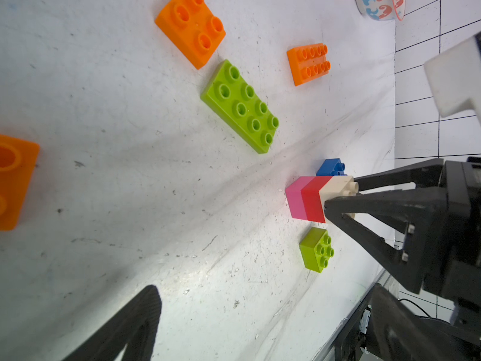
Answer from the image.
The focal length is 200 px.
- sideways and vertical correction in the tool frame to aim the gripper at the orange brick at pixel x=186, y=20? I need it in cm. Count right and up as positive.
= -4.6, 11.3
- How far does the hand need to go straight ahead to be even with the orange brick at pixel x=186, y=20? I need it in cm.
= 8.0
